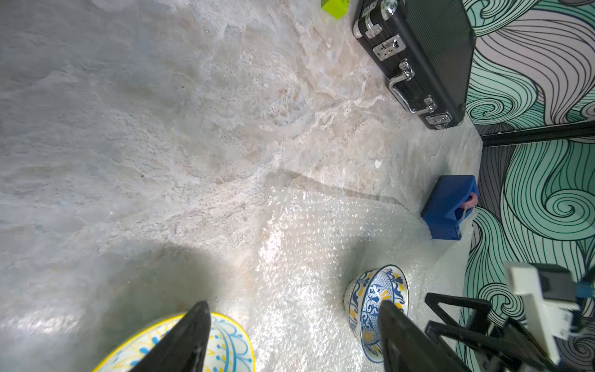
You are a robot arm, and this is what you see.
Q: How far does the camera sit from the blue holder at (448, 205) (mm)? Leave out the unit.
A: 446
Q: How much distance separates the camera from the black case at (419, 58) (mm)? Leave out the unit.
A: 316
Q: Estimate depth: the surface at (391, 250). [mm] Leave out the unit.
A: 389
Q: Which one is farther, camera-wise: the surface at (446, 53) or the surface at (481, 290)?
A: surface at (481, 290)
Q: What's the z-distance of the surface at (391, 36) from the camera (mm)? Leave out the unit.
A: 297
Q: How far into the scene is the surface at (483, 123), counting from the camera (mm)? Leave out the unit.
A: 706
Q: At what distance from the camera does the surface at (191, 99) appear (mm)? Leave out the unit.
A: 194
